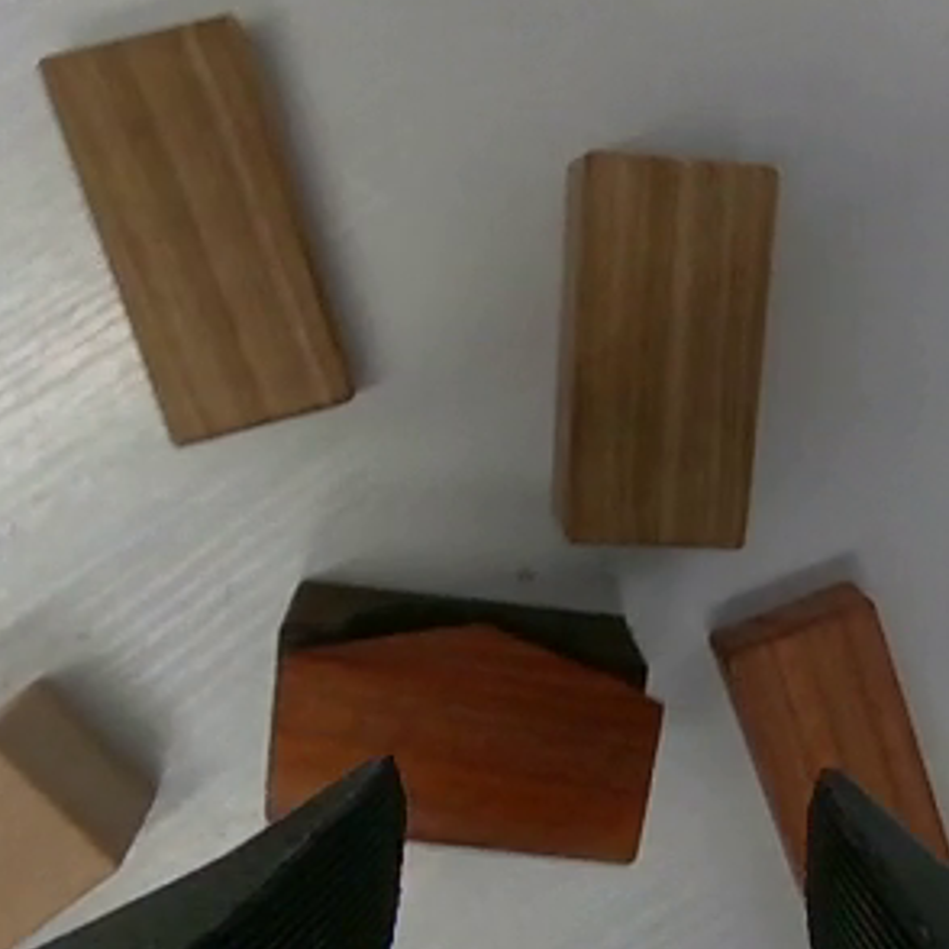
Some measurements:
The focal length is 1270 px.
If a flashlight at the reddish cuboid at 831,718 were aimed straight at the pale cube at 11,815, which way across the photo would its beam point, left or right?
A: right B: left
B
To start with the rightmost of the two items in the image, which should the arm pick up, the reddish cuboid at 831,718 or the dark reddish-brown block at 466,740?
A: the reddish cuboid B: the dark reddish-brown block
A
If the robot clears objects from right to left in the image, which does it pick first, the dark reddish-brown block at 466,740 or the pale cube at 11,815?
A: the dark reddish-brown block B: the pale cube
A
